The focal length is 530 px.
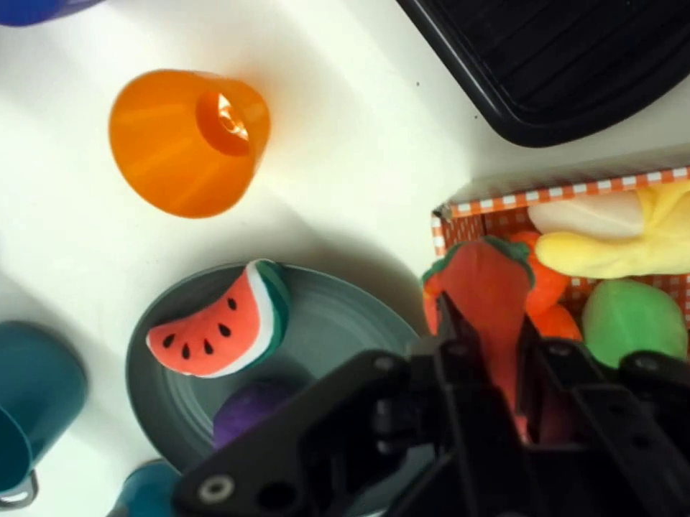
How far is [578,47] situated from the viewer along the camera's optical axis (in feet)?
0.967

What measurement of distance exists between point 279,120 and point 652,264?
24.1 centimetres

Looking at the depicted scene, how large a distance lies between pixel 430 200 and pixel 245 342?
0.158 metres

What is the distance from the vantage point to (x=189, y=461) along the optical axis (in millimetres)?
475

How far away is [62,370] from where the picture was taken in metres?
0.449

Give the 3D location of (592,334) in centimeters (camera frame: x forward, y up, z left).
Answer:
(32.6, -4.8, -15.7)

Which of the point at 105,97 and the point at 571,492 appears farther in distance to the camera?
the point at 105,97

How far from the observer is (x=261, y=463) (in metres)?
0.091

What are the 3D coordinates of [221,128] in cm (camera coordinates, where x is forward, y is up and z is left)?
(35.6, 8.6, 8.2)

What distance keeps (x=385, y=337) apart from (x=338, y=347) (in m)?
0.042

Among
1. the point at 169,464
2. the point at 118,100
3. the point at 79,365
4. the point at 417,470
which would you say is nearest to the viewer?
the point at 118,100

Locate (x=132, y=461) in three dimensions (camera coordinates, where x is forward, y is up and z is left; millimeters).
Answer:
(522, -196, 204)

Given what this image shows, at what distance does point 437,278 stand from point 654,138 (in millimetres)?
224

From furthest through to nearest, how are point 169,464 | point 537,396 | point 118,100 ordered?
1. point 169,464
2. point 118,100
3. point 537,396

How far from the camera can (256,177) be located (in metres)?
0.366

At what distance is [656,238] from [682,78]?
86 millimetres

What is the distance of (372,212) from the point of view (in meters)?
0.363

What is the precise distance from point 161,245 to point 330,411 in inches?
12.98

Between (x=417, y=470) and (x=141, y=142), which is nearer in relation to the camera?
(x=141, y=142)

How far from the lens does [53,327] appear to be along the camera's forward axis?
18.02 inches

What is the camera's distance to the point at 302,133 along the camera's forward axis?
1.140 feet

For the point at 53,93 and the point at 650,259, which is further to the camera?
the point at 53,93

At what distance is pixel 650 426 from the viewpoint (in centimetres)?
9.0
